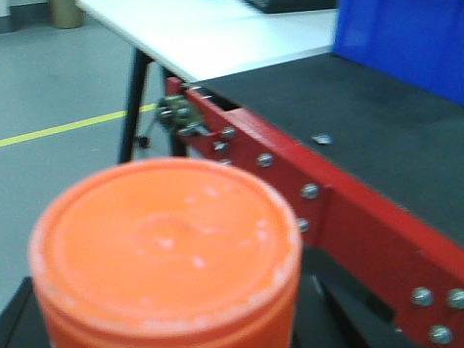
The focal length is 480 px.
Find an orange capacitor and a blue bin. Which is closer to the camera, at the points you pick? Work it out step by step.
Orange capacitor: pixel (163, 271), depth ≈ 7.9 cm
Blue bin: pixel (413, 26), depth ≈ 79.8 cm
Comparison: 7.9 < 79.8
Answer: orange capacitor
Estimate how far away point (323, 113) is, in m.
0.764
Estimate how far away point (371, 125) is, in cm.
73.1
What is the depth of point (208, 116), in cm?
80.3
